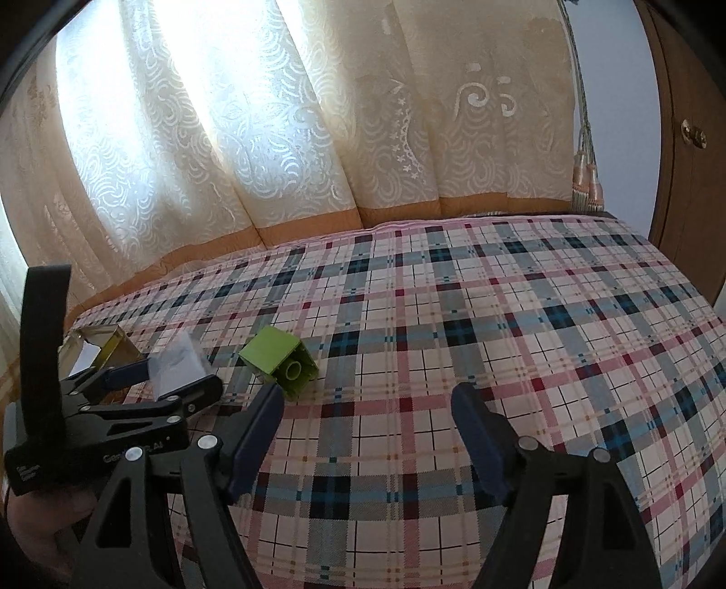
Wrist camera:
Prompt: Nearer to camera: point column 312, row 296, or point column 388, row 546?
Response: point column 388, row 546

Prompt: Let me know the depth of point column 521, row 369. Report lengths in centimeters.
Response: 15.5

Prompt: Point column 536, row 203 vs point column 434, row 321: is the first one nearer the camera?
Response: No

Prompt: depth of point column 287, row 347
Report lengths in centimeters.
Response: 16.7

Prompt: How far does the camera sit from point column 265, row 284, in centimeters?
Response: 29.7

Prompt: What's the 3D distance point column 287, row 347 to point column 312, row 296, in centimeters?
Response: 10.0

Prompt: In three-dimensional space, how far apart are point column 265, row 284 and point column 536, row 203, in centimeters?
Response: 36.6

